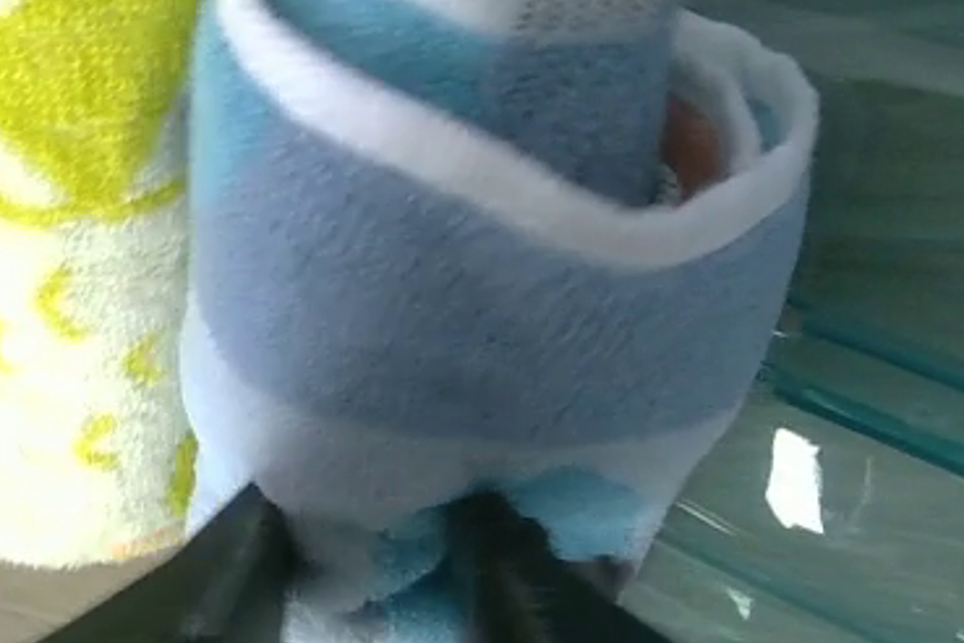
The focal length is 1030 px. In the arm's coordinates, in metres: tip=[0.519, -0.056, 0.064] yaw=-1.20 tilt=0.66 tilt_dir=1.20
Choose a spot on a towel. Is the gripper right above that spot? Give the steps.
Towel: at (463, 286)
Where the gripper would land: (502, 370)
Error right in the image ~ 0.021 m (as if seen from straight overhead; perspective puts the point's pixel left of the landing spot)
Error up in the image ~ 0.041 m
Image right, in the arm's axes = (cos(yaw), sin(yaw)) = (cos(-1.20), sin(-1.20)) = (0.362, -0.932)
Image up, in the arm's axes = (-sin(yaw), cos(yaw)) = (0.932, 0.362)
Move = error right * image right + error up * image up = 0.021 * (0.362, -0.932) + 0.041 * (0.932, 0.362) = (0.046, -0.005) m
New position = tip + move = (0.519, -0.056) + (0.046, -0.005) = (0.565, -0.061) m
Distance to move = sqrt(0.046**2 + (-0.005)**2) = 0.046 m
Lined up (within 0.02 m)? 0.046 >= 0.02, so no
